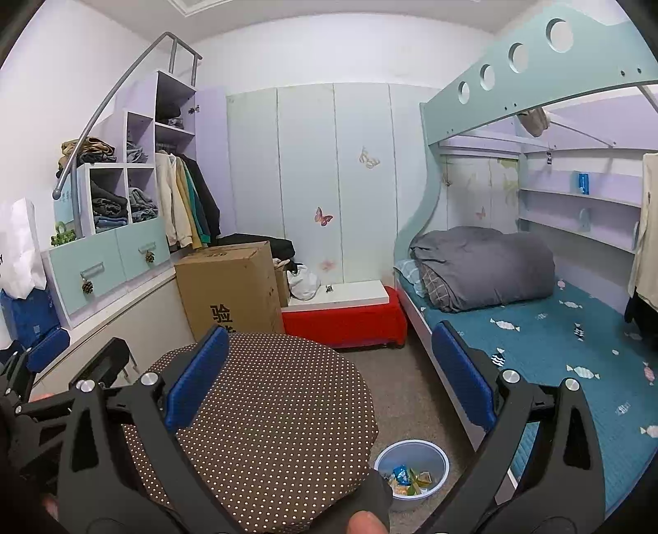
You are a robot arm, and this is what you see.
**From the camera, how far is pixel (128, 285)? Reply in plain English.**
From where the picture was taken, pixel (128, 285) is about 0.883 metres away.

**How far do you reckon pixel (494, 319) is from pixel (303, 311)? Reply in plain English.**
The 3D distance between pixel (494, 319) and pixel (303, 311) comes to 1.126 metres.

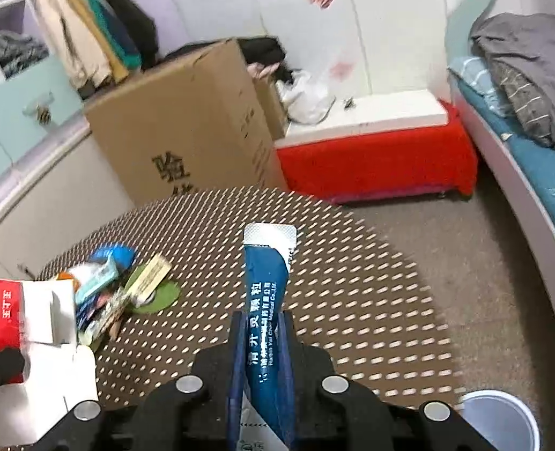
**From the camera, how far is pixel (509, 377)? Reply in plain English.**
From where the picture was taken, pixel (509, 377) is about 0.697 metres away.

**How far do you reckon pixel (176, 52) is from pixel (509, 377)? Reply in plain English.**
The 3D distance between pixel (176, 52) and pixel (509, 377) comes to 1.674 metres.

